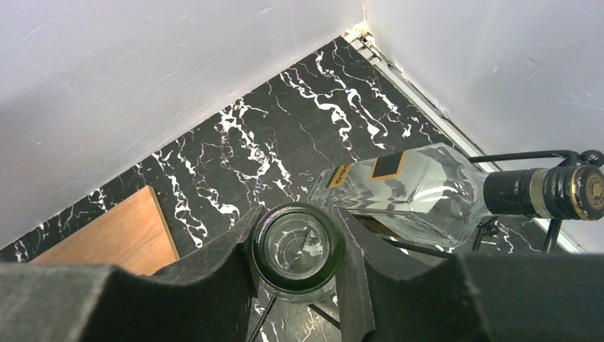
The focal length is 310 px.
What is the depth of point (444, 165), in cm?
23.0
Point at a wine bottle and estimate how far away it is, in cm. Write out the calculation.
Pixel: (418, 188)
Edges: (450, 246), (463, 155)
Size in the image = sqrt((463 - 450)^2 + (246 - 155)^2) = 92 px
Real size ≈ 7.0 cm
Depth = focal length * real size / size in the image = 310 * 7.0 / 92 = 23.6 cm
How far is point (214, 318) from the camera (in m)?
0.064
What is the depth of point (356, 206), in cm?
29.4
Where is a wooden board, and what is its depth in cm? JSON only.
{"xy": [125, 239], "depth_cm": 46.0}
